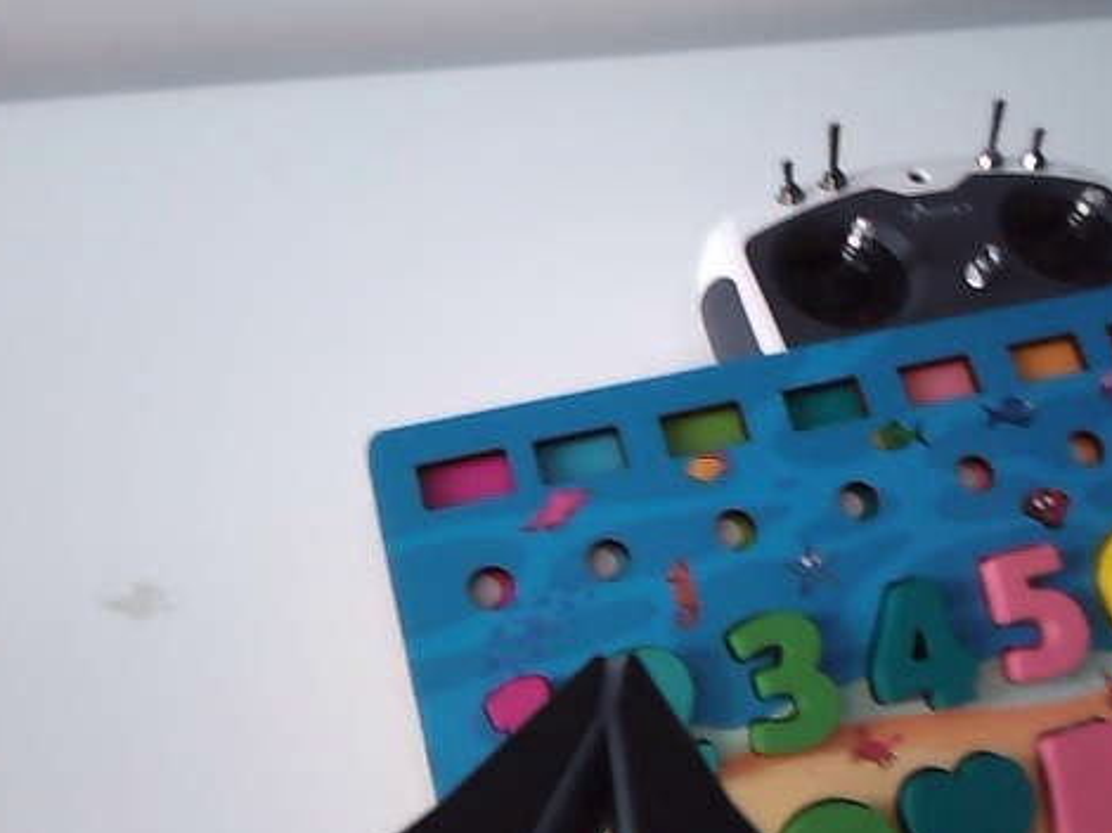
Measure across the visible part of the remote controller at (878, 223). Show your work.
True span ≈ 15.8 cm
Endpoints: (700, 259), (1102, 179)
Apparent span = √((1102 - 700)² + (259 - 179)²) = 410 px
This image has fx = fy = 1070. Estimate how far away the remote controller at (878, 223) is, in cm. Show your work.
Distance from the camera = focal length × true span / apparent span = 1070 × 15.8 / 410 = 41.2 cm
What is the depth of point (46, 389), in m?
0.400
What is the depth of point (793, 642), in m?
0.288
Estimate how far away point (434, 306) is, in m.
0.439
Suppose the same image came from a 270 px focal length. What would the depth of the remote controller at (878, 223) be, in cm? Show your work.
Distance from the camera = focal length × true span / apparent span = 270 × 15.8 / 410 = 10.4 cm
